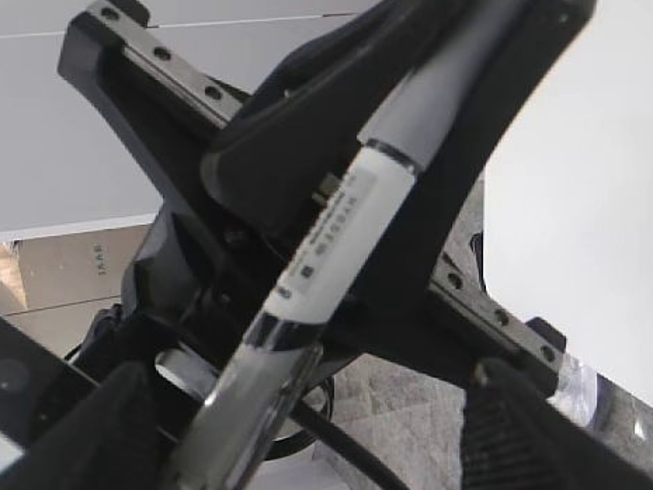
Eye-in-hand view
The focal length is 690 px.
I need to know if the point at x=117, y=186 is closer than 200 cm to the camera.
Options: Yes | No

Yes

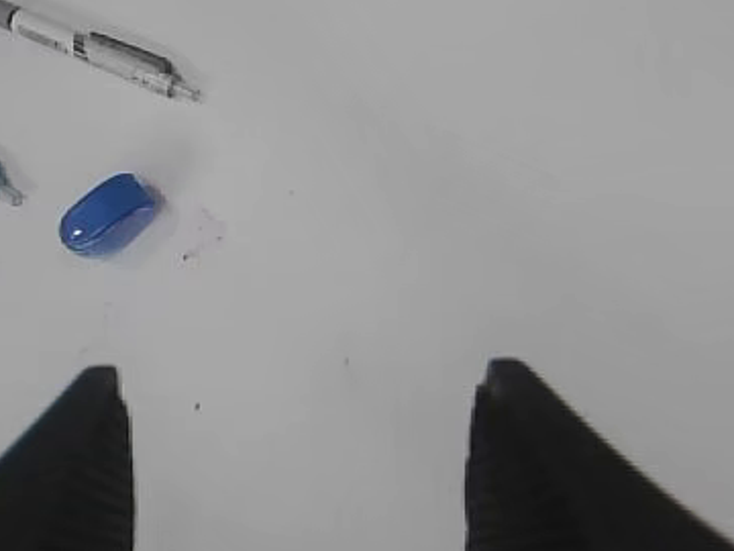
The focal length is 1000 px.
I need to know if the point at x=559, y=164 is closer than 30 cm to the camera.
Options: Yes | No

No

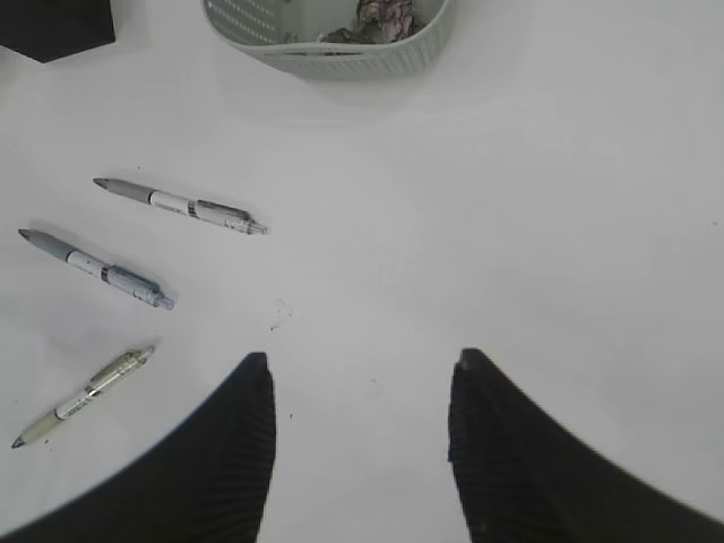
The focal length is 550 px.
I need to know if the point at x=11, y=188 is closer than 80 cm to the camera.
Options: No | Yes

Yes

